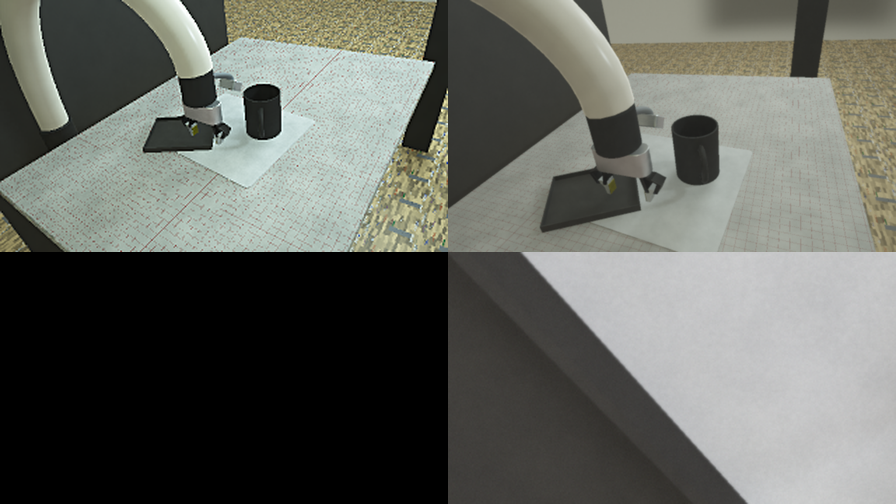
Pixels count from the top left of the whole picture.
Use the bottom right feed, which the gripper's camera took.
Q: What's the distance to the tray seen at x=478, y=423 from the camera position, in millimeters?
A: 106 millimeters
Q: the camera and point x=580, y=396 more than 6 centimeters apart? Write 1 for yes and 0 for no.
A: 1
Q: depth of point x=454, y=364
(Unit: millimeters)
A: 99 millimeters
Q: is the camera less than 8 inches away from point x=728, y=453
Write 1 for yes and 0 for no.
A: 1
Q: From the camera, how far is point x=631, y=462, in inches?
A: 4.4 inches
